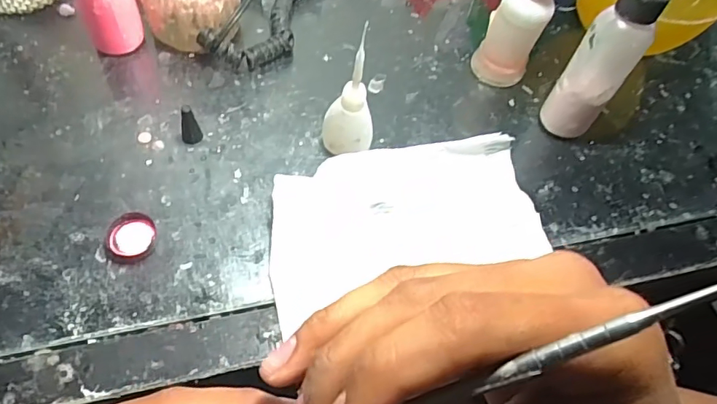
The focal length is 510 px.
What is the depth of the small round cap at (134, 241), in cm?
32.9
